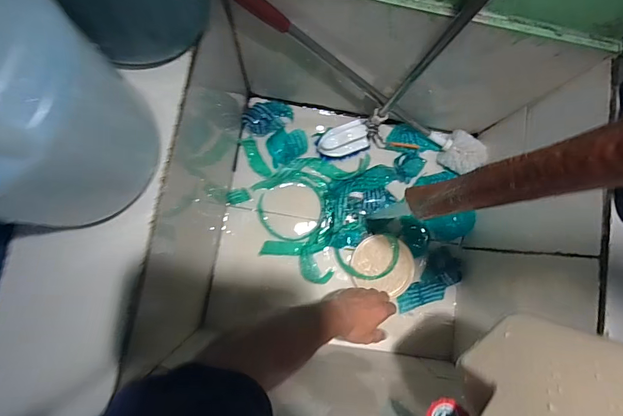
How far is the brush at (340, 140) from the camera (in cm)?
74.7
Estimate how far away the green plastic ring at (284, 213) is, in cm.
73.5
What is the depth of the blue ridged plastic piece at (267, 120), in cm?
73.1
